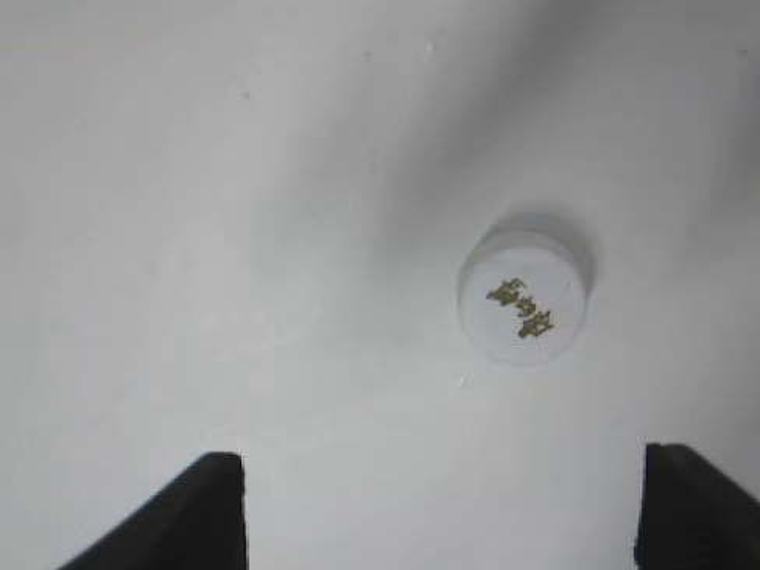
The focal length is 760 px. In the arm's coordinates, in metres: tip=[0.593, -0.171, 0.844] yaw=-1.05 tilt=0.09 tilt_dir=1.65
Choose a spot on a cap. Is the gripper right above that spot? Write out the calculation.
Cap: at (524, 298)
Where the gripper would land: (461, 353)
Error right in the picture ≈ 0.014 m
Error up in the picture ≈ 0.018 m
Picture right, in the arm's axes = (cos(yaw), sin(yaw)) = (cos(-1.05), sin(-1.05)) = (0.498, -0.867)
Picture up, in the arm's axes = (-sin(yaw), cos(yaw)) = (0.867, 0.498)
Move = error right × picture right + error up × picture up = 0.014 × (0.498, -0.867) + 0.018 × (0.867, 0.498) = (0.023, -0.003) m
New position = tip + move = (0.593, -0.171) + (0.023, -0.003) = (0.616, -0.174) m
Distance to move = √(0.023² + (-0.003)²) = 0.023 m
Lined up (within 0.02 m)? 0.023 ≥ 0.02, so no
